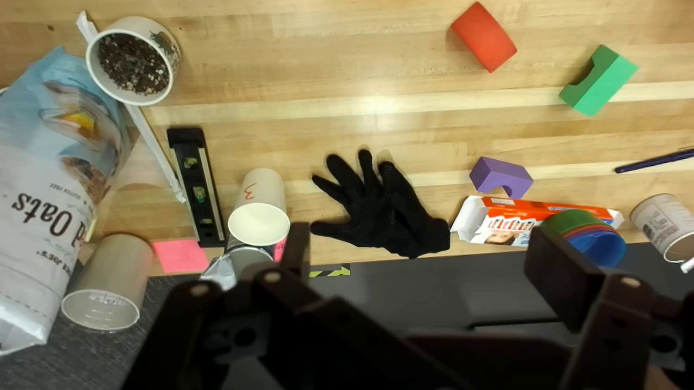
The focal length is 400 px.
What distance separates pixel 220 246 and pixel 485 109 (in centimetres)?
45.8

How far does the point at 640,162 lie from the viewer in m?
0.631

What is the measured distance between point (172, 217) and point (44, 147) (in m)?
0.252

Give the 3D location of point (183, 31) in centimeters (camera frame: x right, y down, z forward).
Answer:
(-18.2, -18.1, 44.1)

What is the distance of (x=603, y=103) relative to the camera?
50.5cm

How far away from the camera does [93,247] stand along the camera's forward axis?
64.5cm

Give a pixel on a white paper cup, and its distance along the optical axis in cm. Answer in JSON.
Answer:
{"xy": [264, 190], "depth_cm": 51.6}

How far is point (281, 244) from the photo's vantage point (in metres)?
0.675

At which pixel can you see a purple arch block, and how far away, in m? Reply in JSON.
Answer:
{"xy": [501, 174], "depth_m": 0.569}

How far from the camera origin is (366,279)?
2465 millimetres

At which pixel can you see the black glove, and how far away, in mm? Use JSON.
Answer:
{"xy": [374, 211], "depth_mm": 594}

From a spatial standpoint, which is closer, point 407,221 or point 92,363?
point 407,221

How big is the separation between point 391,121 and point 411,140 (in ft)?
0.150

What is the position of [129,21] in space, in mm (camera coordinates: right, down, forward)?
(-223, -178, 408)

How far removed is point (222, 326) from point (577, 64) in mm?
556

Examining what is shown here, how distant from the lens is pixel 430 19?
453mm

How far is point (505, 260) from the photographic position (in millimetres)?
2477

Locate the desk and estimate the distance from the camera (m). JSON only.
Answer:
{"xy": [325, 119], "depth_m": 0.527}

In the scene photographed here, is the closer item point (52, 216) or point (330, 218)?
point (52, 216)

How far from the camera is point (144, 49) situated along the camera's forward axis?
417mm

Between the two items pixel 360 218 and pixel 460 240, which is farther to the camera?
pixel 460 240
